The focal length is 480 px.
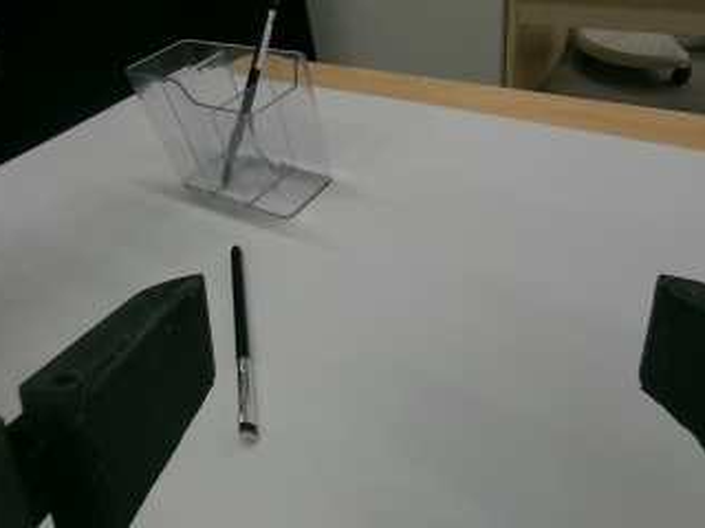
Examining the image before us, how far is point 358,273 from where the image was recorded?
306 mm

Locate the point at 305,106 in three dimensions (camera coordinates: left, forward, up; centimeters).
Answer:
(3.2, 33.2, 10.9)

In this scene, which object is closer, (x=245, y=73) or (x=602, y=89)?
(x=245, y=73)

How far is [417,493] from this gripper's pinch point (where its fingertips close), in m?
0.130

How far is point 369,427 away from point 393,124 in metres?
0.297

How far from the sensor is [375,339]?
267mm

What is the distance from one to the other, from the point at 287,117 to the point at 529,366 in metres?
0.218

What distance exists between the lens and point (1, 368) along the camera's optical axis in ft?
0.984

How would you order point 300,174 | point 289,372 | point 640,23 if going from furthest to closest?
point 640,23
point 300,174
point 289,372

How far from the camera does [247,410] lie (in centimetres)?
24.6

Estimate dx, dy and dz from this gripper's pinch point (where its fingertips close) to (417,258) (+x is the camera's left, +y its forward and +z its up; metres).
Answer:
(-0.026, 0.197, 0.010)

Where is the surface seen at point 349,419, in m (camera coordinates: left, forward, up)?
(0.001, 0.234, -0.076)

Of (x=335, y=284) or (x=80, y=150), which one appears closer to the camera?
(x=335, y=284)

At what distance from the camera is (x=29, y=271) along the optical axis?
368 mm

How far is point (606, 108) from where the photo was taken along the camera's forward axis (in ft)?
1.435

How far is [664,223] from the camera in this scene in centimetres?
29.2

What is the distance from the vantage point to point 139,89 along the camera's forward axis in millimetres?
360

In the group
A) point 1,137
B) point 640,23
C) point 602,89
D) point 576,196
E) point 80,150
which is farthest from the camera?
point 602,89

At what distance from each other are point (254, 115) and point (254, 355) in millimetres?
147

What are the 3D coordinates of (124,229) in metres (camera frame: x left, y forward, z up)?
(0.178, 0.387, 0.027)

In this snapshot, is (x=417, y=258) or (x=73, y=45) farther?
(x=73, y=45)

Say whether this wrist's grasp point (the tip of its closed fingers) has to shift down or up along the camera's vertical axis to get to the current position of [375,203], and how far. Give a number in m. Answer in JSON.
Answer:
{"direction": "up", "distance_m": 0.052}

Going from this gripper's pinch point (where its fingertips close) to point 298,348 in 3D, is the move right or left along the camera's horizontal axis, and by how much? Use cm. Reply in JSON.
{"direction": "left", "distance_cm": 4.6}

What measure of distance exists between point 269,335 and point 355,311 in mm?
52

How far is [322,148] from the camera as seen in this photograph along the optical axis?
0.364 meters

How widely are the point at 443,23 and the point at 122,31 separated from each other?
901 mm

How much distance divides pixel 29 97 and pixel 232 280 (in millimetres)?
873
